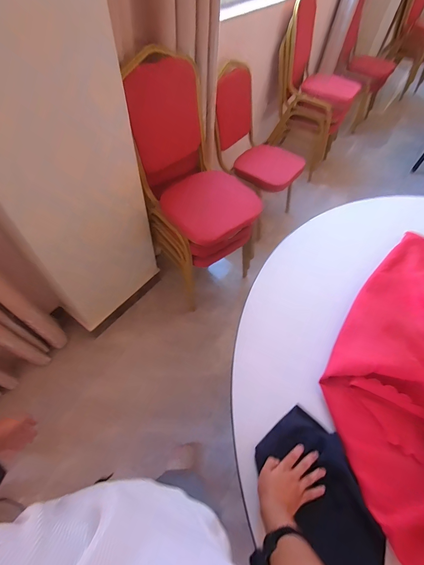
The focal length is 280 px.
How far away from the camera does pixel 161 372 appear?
1.520 metres

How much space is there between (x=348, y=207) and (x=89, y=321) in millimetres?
1367

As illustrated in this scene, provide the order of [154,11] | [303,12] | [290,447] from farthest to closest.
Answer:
[303,12]
[154,11]
[290,447]

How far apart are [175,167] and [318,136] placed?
1410mm

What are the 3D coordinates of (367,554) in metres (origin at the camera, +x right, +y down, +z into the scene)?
(0.324, 0.567, 0.578)

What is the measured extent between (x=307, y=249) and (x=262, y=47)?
1.732 metres

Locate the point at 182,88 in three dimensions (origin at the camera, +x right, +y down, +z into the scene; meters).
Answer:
(-0.129, -0.848, 1.215)

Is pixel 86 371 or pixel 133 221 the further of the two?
pixel 86 371

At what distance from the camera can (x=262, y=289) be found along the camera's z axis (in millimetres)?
919

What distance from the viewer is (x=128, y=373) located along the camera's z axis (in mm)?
1510

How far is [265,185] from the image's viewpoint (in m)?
1.829

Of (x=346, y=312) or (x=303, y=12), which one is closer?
(x=346, y=312)

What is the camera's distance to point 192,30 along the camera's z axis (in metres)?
1.135

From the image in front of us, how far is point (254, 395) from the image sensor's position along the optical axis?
73.1 centimetres

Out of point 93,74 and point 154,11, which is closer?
point 93,74

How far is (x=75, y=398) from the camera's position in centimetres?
138.8

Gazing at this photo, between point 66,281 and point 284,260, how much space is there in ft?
3.351

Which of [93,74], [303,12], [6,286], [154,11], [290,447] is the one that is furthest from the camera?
[303,12]

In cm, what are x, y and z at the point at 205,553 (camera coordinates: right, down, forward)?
(-1.0, 42.6, 43.7)

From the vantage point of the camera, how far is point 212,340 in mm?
1638

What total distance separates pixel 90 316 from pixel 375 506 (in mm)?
1370

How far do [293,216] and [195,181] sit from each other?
1.230 metres

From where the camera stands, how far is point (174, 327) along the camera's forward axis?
5.517 ft
